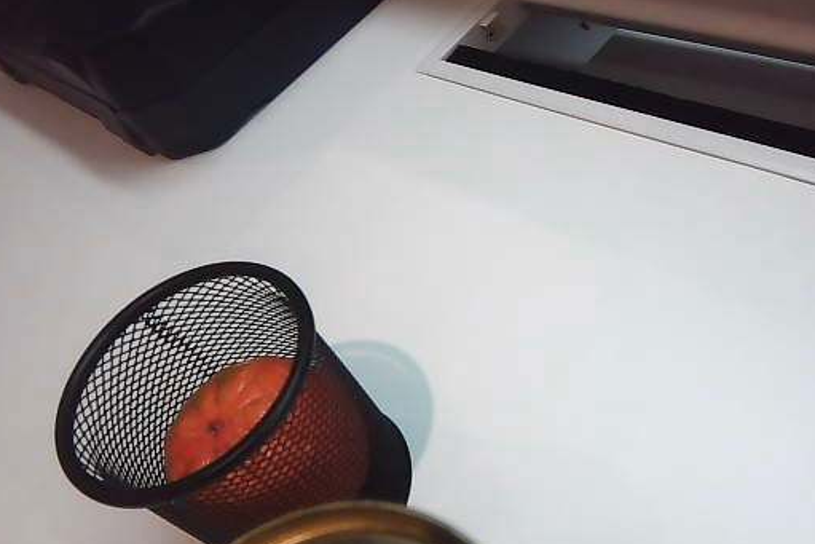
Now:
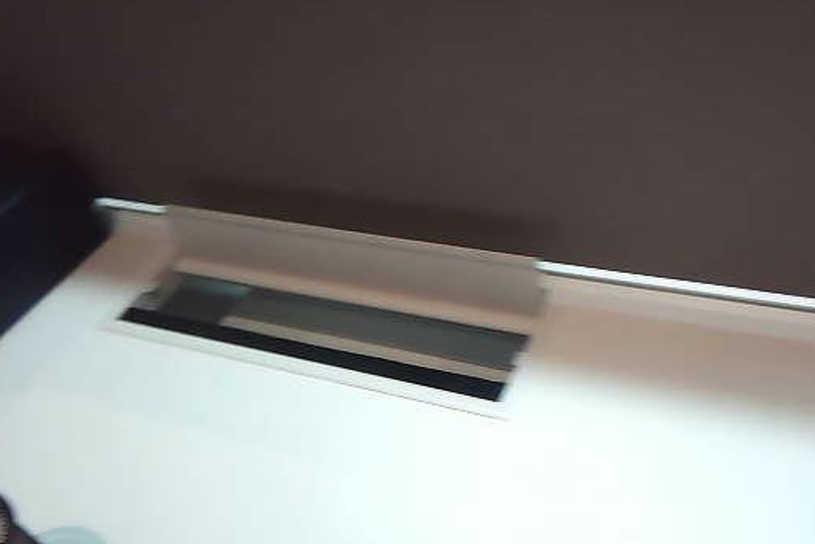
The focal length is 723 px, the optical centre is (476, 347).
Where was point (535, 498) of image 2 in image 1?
out of view
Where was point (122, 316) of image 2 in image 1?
[447, 57]
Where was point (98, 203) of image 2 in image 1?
out of view
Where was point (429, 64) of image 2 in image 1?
out of view
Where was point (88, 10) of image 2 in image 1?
out of view
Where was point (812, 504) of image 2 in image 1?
out of view
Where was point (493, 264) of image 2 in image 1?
out of view
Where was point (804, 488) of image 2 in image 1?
out of view
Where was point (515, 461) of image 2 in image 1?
out of view
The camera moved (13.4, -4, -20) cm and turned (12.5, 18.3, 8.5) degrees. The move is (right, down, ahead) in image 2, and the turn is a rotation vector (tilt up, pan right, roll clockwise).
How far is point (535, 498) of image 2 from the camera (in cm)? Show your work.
Same point in image 1: out of view, so can't triangulate
Estimated depth ≈ 47.0 cm
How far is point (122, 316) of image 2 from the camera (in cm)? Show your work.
Same point in image 1: (447, 57)
Lens distortion: small
With the camera's turn undone = (447, 57) rotated by (-12.5, -18.3, -8.5) degrees = (181, 239)
Disparity in y = 239 - 316 = -77 px
Pixels from centre = 239 - 347 = -108 px
Depth = (focal length · move down - pixels from centre · move ahead) / disparity = (723 · (-4) - (-108) · (-20)) / (-77) = (-2892 - 2160) / (-77) = -5052 / (-77) = 65.6 cm
